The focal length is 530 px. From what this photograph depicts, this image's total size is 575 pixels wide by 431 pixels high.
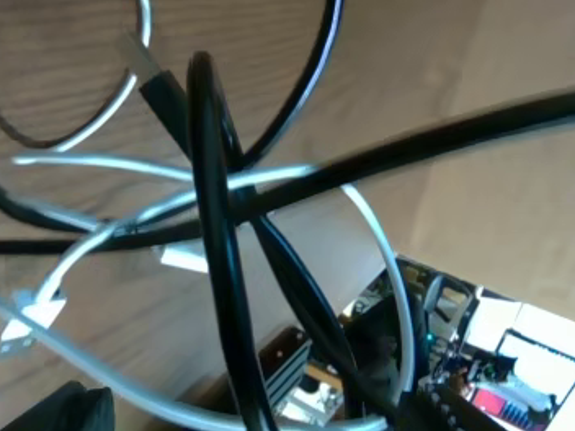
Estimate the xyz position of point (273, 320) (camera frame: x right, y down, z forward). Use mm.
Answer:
(-13, 91, 457)

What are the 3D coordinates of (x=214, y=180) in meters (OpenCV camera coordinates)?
(-0.013, -0.006, 0.096)

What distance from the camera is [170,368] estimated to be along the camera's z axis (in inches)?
13.14

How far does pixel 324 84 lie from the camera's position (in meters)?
0.366

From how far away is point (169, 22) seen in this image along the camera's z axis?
218 mm

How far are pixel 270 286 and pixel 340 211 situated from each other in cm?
11.5

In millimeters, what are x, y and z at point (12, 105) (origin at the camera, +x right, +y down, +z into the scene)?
(-91, -37, 171)

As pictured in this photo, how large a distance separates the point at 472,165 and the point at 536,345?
7.923 feet

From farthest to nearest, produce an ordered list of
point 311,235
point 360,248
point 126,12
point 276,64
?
point 360,248 → point 311,235 → point 276,64 → point 126,12

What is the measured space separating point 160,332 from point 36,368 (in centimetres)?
8.8

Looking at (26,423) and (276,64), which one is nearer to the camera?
(26,423)

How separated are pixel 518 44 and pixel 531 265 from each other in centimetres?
29.2

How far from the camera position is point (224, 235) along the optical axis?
0.096m

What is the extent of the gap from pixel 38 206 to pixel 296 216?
0.796 ft

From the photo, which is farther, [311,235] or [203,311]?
[311,235]

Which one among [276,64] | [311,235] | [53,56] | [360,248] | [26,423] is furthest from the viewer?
[360,248]

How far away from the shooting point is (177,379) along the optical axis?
0.347m

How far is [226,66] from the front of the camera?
0.863 feet

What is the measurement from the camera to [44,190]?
0.641 feet

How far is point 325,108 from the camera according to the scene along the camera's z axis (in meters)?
0.383

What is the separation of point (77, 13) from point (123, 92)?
37 millimetres

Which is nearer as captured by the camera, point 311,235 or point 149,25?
point 149,25

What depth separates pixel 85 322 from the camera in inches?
9.62
